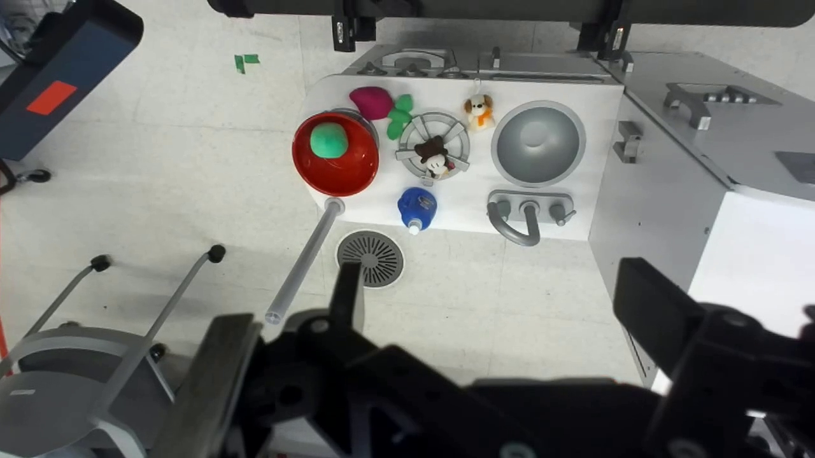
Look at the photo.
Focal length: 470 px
[request] What is the distance between the camera and the tabletop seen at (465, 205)?
[reply] 36.6 in
[request] Is the blue detergent bottle more than 2 in in width?
[reply] Yes
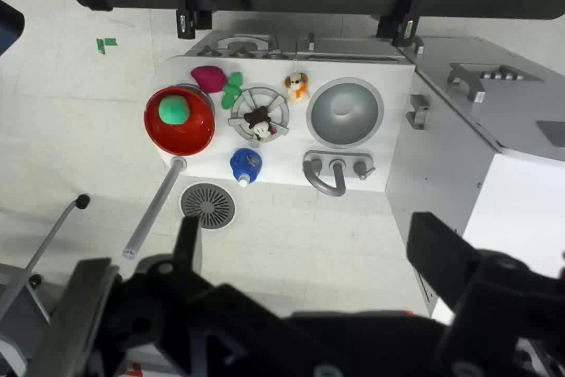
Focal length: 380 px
[request] What is the distance between the camera and the toy?
[reply] 34.0 in
[request] Is the sink more than 10 in in width?
[reply] No
